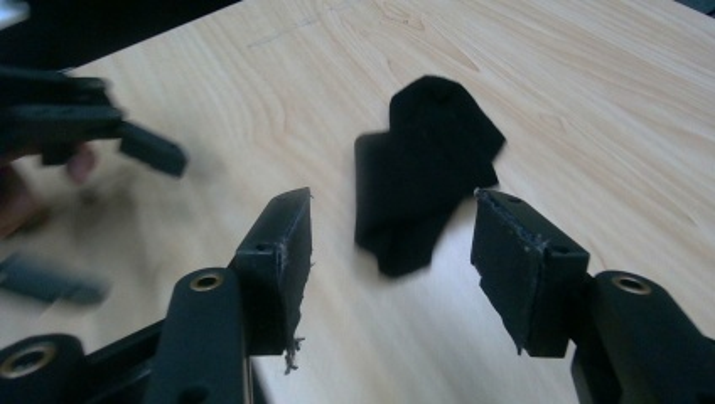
**Which of the point at (x=542, y=76) and the point at (x=702, y=142) is at the front, depth-wise?**
the point at (x=702, y=142)

**How far from the camera would you say the point at (x=221, y=172) is?**
around 10.5 inches

**Okay, the point at (x=231, y=142) versus the point at (x=467, y=256): which one's closer to the camera?**
the point at (x=467, y=256)

**What's the depth to the point at (x=592, y=81)?**
around 11.3 inches

**From the viewpoint of this shot, is the point at (x=91, y=191) under 5 inches away? (Y/N)**
N

